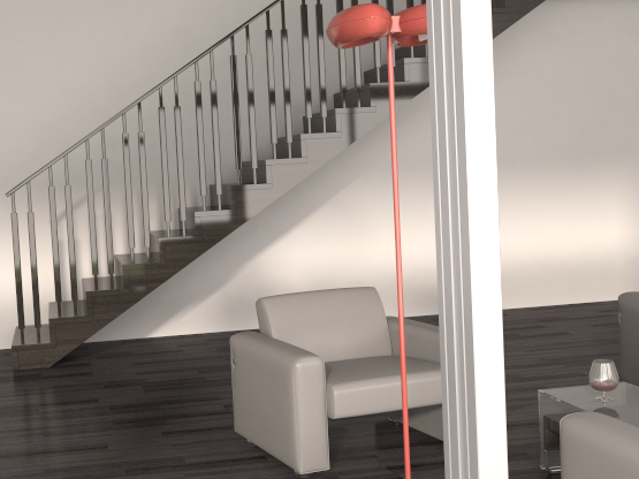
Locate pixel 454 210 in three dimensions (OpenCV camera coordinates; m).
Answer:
(0.24, -0.05, 1.85)

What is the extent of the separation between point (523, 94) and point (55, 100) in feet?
13.2

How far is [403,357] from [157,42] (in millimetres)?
5781

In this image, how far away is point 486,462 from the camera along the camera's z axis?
1823 mm

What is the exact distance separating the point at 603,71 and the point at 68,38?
468cm

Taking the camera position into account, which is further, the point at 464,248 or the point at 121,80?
the point at 121,80

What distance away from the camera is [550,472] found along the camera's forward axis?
4.43m

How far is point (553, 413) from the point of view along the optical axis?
447cm

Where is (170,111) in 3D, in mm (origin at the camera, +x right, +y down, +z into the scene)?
(-1221, -1057, 8322)

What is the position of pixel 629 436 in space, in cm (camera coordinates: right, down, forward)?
(87, 56, 298)

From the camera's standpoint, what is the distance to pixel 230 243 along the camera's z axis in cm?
851

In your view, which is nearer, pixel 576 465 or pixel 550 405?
pixel 576 465

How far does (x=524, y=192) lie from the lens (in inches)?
361

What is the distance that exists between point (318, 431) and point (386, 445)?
0.64 meters

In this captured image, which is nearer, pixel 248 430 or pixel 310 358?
pixel 310 358

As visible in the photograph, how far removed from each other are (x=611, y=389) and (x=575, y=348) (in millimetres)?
3091

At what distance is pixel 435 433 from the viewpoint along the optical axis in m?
4.91

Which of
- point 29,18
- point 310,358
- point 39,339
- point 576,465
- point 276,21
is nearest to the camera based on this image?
point 576,465

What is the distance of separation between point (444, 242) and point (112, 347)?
6.43 metres

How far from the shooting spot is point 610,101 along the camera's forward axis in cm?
932

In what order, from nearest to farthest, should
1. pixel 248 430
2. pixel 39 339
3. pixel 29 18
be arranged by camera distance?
1. pixel 248 430
2. pixel 39 339
3. pixel 29 18

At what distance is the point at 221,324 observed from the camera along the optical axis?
853 cm

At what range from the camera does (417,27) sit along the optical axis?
288 cm
